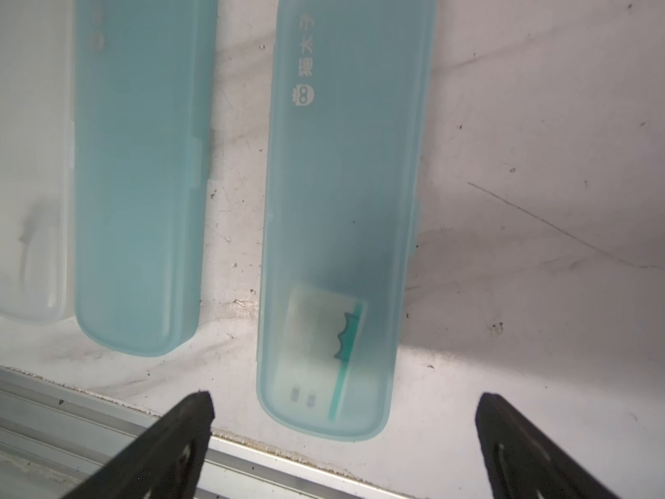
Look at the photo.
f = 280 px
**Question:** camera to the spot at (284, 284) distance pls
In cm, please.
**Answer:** Around 15.1 cm.

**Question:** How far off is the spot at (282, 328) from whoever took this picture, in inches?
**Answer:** Roughly 6.1 in from the viewpoint.

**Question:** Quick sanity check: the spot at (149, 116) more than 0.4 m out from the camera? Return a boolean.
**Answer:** False

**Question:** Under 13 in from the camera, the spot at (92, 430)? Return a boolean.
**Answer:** True

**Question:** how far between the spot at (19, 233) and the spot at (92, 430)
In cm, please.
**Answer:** Straight line: 13.8 cm.

